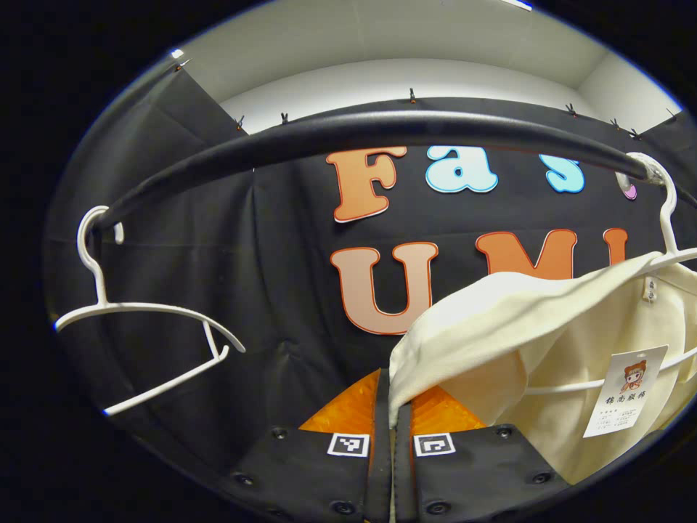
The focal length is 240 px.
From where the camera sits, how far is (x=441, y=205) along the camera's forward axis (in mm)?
683

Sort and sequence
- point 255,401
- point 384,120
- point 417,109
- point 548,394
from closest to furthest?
point 384,120 → point 548,394 → point 255,401 → point 417,109

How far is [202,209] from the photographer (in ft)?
2.034

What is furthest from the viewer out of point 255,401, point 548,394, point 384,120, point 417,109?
point 417,109

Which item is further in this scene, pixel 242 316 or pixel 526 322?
pixel 242 316

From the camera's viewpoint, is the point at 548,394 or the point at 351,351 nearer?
the point at 548,394

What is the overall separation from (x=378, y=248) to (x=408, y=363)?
638mm

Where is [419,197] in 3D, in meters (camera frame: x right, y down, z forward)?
(0.226, -0.243, 0.711)

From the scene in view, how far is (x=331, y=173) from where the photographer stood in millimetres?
820

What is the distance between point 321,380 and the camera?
0.847 metres

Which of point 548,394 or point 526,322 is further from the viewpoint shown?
point 548,394

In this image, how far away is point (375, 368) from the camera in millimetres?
775

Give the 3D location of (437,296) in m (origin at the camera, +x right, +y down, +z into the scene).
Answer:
(0.272, 0.125, 0.669)

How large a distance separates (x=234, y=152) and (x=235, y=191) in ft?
2.749

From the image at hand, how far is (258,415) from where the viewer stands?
1.936 ft

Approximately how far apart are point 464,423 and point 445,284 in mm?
646

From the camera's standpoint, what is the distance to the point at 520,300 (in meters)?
0.108

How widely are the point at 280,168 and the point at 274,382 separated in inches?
37.65

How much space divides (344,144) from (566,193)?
896 millimetres

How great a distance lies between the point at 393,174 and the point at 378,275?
400 millimetres

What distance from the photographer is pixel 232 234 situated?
75.7cm

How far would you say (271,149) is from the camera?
95 mm

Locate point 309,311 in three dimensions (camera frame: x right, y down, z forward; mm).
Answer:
(-156, 220, 878)
